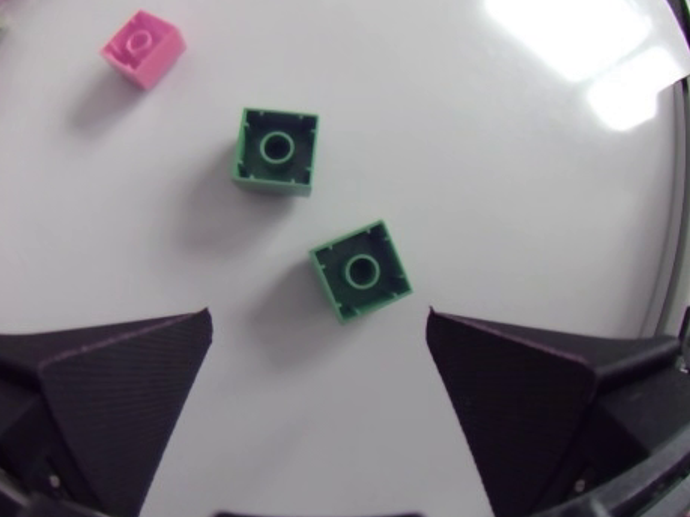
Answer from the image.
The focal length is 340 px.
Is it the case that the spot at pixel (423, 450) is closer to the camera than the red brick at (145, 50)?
nope
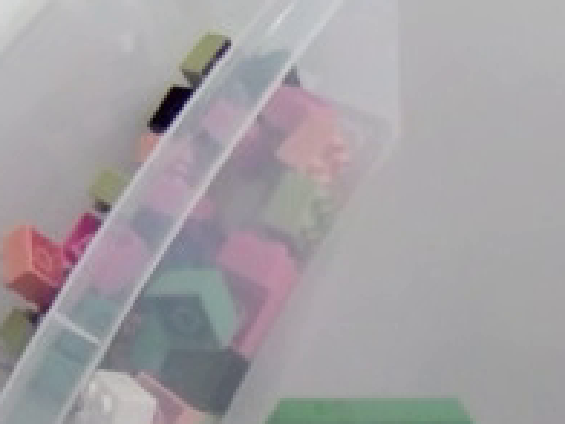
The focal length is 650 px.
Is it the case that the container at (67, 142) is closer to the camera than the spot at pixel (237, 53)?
nope
